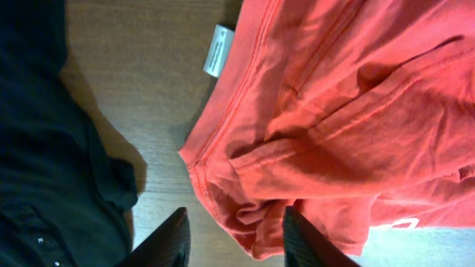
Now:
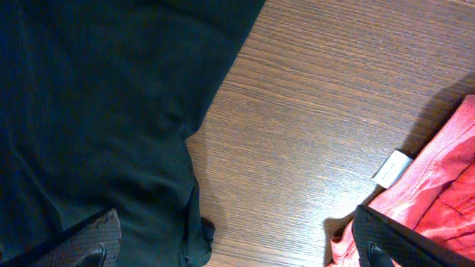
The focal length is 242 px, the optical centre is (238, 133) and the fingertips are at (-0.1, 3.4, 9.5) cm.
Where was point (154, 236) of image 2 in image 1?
[62, 186]
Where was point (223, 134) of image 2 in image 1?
[97, 61]
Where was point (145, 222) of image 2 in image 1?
[51, 174]
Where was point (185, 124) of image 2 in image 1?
[35, 57]
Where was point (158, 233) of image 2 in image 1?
[66, 182]
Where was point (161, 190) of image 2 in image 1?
[53, 137]
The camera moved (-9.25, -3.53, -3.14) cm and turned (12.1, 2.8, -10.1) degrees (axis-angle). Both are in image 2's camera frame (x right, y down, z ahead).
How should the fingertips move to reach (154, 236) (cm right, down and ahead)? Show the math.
Same point in image 1: (62, 186)
Lens distortion: small
Without the rotation = (62, 186) rotated by (-12.1, -2.8, 10.1) degrees = (20, 209)
Shift in x = 20 − 154 = -134 px
Pixels from centre = 20 − 238 = -218 px
Depth = (focal length × move right − pixels from centre × move ahead) ÷ shift = (242 × (-9.25) − (-218) × (-3.14)) ÷ (-134) = (-2238.5 − 684.52) ÷ (-134) = -2923.02 ÷ (-134) = 21.8 cm
Right of the camera ≈ -7.7 cm
Down from the camera ≈ 9.4 cm
From the fingertips = (right, down, depth) − fingertips = (-7.7, 9.4, 21.8) − (-0.1, 3.4, 9.5) = (-7.6, 6.0, 12.3) cm
Between the fingers? no
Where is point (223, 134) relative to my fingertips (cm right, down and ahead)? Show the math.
Same point in image 1: (97, 61)
Lens distortion: small
Without the rotation = (97, 61) rotated by (-12.1, -2.8, 10.1) degrees = (99, 89)
Shift in x = 99 − 223 = -124 px
Pixels from centre = 99 − 238 = -139 px
Depth = (focal length × move right − pixels from centre × move ahead) ÷ shift = (242 × (-9.25) − (-139) × (-3.14)) ÷ (-124) = (-2238.5 − 436.46) ÷ (-124) = -2674.96 ÷ (-124) = 21.6 cm
Right of the camera = (x − centre x) × depth ÷ focal length = (223 − 238) × 21.6 ÷ 242 = -1.3 cm
Down from the camera = (y − centre y) × depth ÷ focal length = (134 − 133) × 21.6 ÷ 242 = 0.1 cm
From the fingertips = (right, down, depth) − fingertips = (-1.3, 0.1, 21.6) − (-0.1, 3.4, 9.5) = (-1.2, -3.3, 12.1) cm
Between the fingers? no
